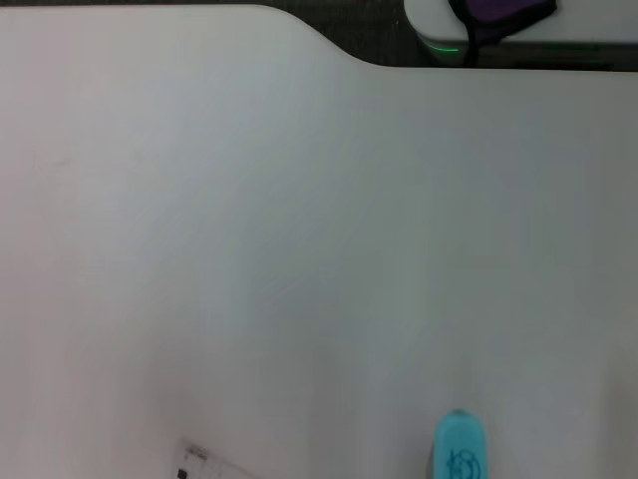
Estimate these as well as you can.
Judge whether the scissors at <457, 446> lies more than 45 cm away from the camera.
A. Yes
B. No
B
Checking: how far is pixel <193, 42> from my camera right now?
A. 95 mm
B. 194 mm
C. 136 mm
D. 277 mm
D
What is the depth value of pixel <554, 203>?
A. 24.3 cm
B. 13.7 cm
A
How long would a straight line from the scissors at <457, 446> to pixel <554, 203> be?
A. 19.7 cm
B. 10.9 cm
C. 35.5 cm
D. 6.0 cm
B
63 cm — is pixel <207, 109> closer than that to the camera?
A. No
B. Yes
B
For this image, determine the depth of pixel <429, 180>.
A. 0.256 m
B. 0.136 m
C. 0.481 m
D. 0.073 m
A
